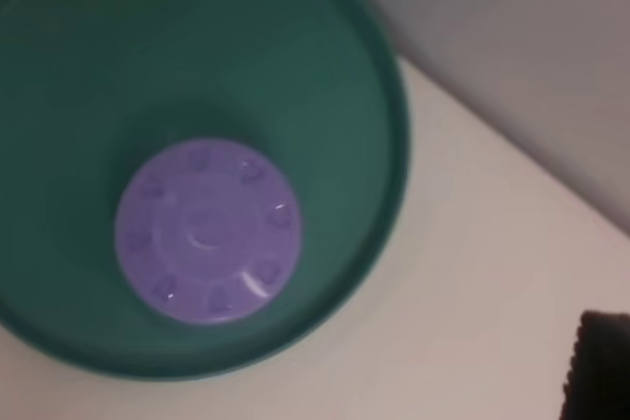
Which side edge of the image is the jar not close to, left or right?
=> right
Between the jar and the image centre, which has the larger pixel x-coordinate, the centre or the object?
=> the centre
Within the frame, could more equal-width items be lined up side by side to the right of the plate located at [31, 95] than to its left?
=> yes
